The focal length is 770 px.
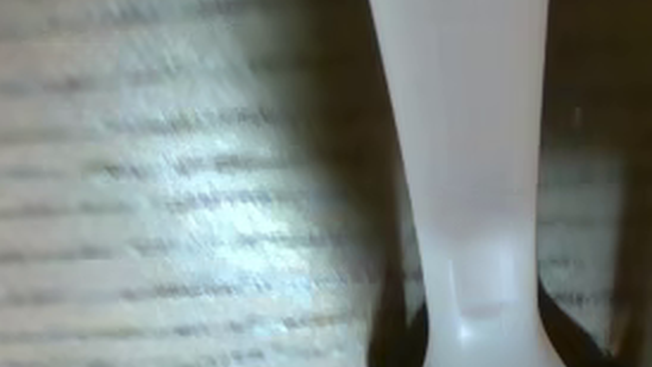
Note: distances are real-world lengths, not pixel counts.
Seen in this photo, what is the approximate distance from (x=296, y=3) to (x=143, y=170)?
1.01 inches

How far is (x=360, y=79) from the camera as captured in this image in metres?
0.08

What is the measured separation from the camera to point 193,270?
0.306 feet

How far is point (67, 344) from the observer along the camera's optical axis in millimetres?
103

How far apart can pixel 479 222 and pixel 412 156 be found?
1.0 cm

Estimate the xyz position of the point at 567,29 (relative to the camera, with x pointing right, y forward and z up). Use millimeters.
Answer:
(23, 70, 14)

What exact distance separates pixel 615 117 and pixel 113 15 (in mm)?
49

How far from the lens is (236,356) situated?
0.326 ft

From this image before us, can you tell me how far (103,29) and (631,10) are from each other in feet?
0.16

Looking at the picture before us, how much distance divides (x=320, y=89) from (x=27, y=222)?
0.123ft

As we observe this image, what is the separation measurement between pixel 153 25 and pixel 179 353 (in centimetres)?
4.3

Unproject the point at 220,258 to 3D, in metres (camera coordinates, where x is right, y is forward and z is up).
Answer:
(-0.011, 0.091, -0.008)

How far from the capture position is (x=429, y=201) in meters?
0.08

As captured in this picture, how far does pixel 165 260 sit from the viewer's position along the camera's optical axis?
0.09 metres

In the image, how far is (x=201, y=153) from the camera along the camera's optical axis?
8.4 centimetres

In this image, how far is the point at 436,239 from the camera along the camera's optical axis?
82mm

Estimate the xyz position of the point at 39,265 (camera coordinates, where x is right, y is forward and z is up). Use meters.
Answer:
(-0.032, 0.097, -0.009)

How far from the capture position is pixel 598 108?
73 mm
